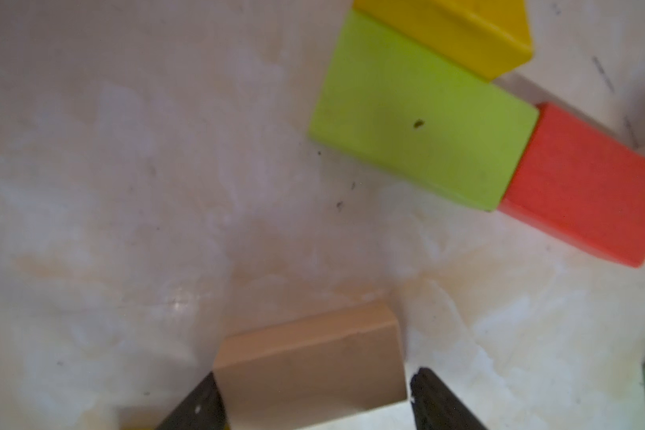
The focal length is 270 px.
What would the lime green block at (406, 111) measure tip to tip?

Approximately 0.060 m

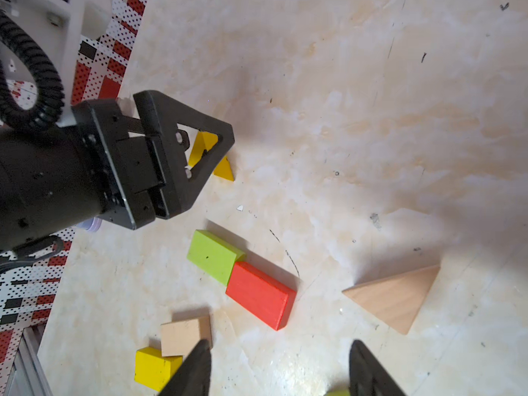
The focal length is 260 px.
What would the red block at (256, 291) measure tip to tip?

Approximately 0.060 m

